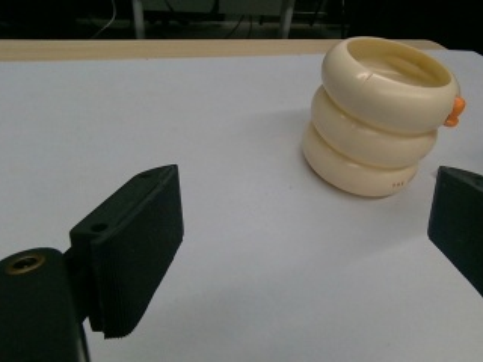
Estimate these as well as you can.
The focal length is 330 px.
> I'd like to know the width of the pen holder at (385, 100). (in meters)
Somewhere near 0.095 meters.
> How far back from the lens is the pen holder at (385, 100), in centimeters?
Around 21.0 centimeters.
